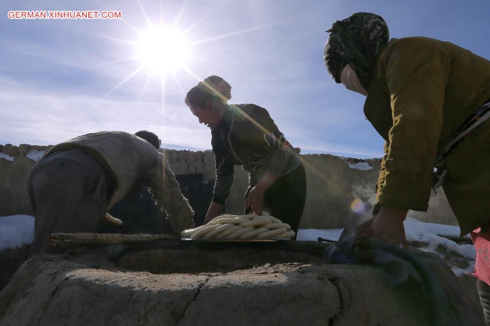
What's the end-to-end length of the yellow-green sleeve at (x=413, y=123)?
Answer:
0.46 meters
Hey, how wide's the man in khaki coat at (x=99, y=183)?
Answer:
0.49 meters
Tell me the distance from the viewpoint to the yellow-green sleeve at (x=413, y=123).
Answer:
1.23 meters
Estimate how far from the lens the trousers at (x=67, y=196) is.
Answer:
2.08 meters
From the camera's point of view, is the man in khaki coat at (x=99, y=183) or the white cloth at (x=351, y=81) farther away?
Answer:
the man in khaki coat
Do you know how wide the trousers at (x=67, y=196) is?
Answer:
0.40 meters
